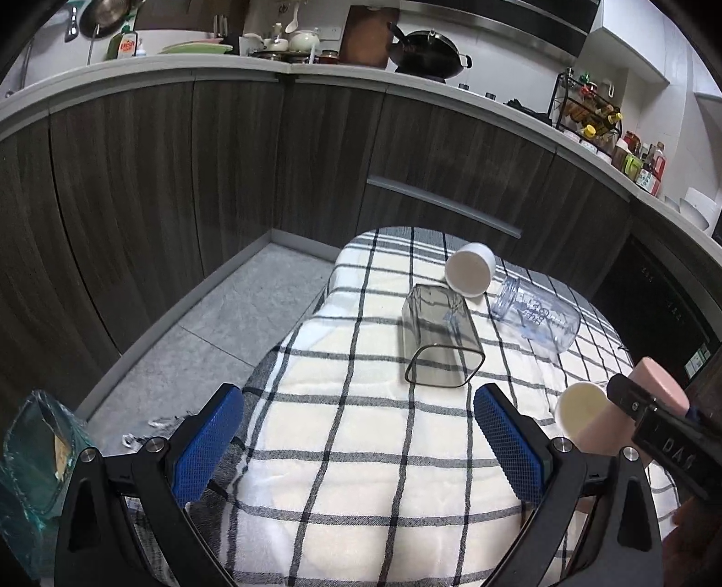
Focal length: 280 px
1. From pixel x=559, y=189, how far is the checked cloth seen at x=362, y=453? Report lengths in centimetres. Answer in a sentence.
From pixel x=559, y=189 to the checked cloth seen at x=362, y=453 it is 99.7 cm.
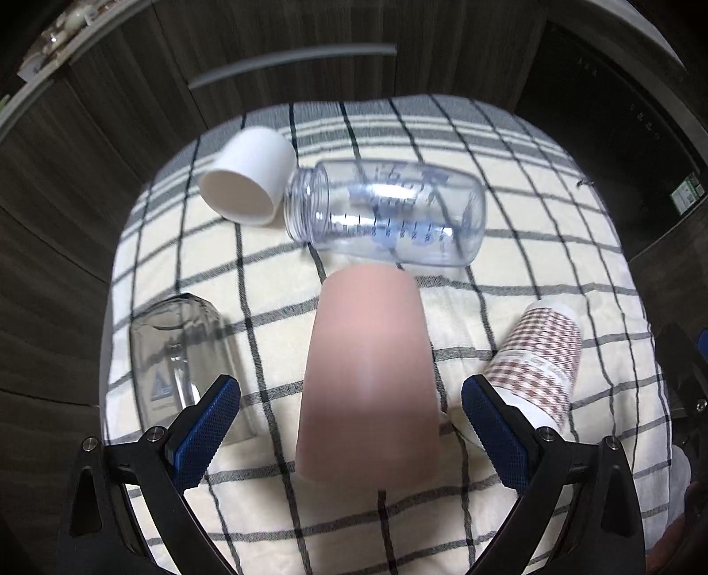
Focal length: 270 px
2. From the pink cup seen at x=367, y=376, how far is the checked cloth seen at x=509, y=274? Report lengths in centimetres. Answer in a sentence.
From the pink cup seen at x=367, y=376 to the checked cloth seen at x=509, y=274 it is 15.7 cm.
